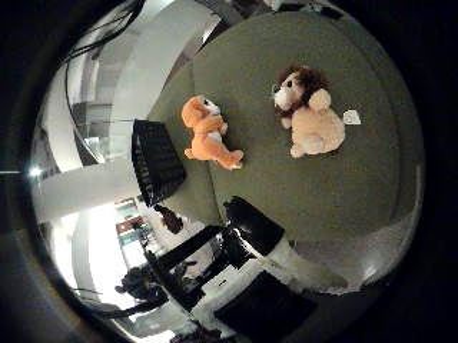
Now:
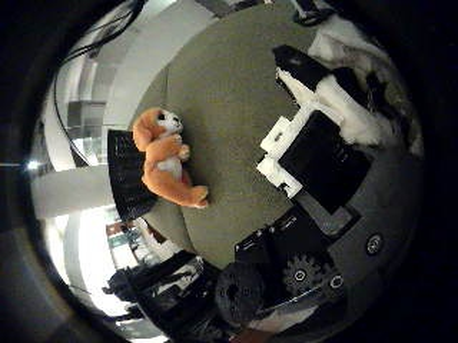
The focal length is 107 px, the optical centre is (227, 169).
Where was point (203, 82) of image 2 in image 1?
[232, 78]
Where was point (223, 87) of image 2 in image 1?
[250, 83]
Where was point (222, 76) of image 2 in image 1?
[248, 75]
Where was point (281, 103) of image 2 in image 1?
hidden
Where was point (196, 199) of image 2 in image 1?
[235, 160]
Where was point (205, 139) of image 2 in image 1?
[238, 118]
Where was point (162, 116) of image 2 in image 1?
[205, 102]
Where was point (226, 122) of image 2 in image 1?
[254, 106]
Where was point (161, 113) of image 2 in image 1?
[204, 99]
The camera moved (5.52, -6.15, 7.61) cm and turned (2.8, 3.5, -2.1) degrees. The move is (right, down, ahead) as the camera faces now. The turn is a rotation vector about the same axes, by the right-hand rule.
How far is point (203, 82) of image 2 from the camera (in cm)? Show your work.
Same point in image 1: (232, 78)
Lens distortion: too large to triangulate
Estimated depth ≈ 17.4 cm
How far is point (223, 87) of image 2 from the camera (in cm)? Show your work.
Same point in image 1: (250, 83)
Lens distortion: too large to triangulate
Estimated depth ≈ 15.4 cm
